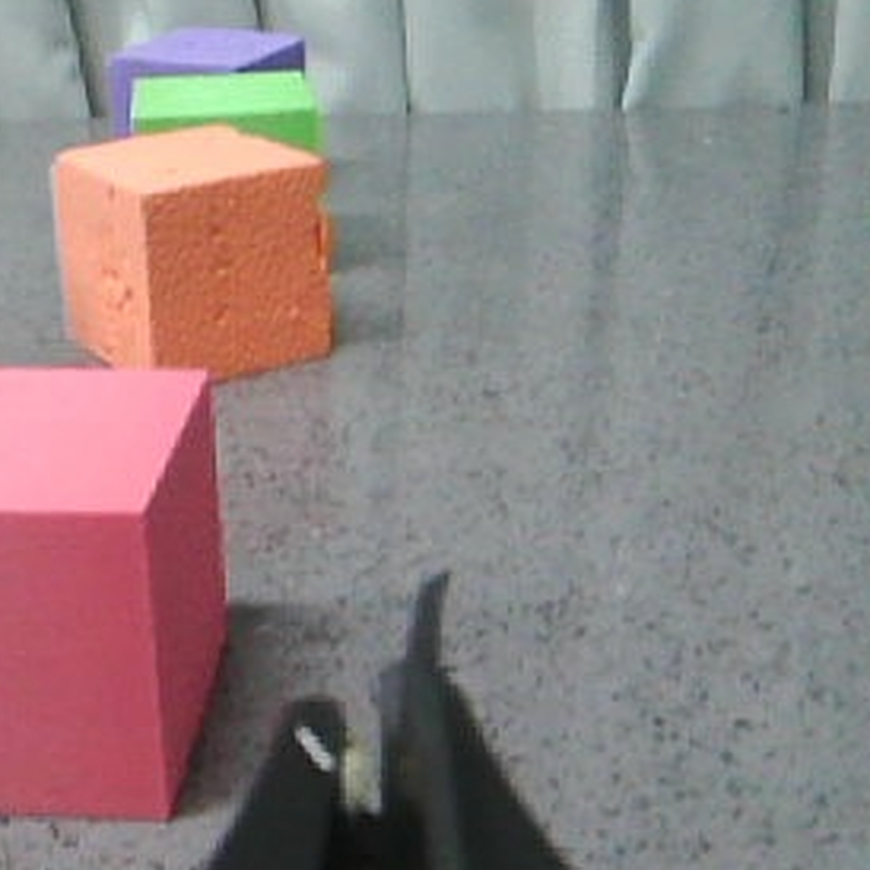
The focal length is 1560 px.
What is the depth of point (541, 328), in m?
0.49
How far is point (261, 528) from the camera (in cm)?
37.0
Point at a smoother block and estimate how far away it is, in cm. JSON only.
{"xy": [188, 230], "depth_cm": 43.3}
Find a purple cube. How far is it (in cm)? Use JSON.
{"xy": [204, 49], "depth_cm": 62.1}
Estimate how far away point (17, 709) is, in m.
0.27
